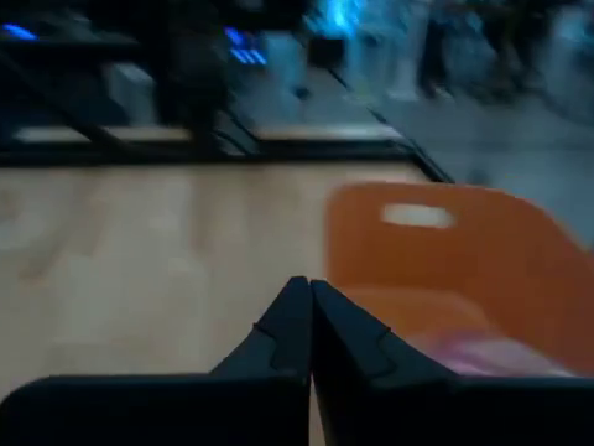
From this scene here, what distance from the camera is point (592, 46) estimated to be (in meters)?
4.097

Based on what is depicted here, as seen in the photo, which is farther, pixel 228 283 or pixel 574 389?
pixel 228 283

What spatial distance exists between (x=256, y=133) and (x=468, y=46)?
4447 millimetres

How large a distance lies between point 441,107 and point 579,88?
1.459 m

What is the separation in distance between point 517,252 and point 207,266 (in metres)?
0.306

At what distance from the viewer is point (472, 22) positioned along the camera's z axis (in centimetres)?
427.8

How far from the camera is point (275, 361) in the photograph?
0.063m

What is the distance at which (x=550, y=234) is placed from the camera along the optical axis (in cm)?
33.4

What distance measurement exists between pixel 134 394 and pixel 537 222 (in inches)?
15.00

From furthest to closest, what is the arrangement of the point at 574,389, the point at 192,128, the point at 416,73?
the point at 416,73
the point at 192,128
the point at 574,389

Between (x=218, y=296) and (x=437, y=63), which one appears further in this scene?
(x=437, y=63)

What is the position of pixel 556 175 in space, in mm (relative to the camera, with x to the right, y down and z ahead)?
(1768, -326, 2853)

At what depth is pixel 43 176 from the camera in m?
0.602

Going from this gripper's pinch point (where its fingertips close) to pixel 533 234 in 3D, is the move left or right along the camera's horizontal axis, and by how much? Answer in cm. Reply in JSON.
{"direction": "right", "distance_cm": 19.5}

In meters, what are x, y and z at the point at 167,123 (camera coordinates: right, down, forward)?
(-0.336, -0.258, 1.023)

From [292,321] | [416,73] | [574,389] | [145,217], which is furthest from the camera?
[416,73]

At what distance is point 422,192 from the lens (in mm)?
385

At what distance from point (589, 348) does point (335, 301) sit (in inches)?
10.73

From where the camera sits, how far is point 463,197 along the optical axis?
1.263 ft

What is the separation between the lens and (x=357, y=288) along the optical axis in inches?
16.65

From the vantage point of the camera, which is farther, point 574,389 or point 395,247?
point 395,247

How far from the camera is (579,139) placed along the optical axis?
11.485 feet

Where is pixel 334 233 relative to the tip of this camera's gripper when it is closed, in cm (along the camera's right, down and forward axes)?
(3.2, -0.9, 27.8)

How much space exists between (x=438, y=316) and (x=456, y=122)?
146.55 inches

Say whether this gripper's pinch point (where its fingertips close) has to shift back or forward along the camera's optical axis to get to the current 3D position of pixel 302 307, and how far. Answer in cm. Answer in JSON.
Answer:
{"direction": "back", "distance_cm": 2.4}

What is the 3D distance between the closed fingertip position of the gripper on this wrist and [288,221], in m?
0.427

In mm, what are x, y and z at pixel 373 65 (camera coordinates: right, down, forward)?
(809, -1693, 4373)
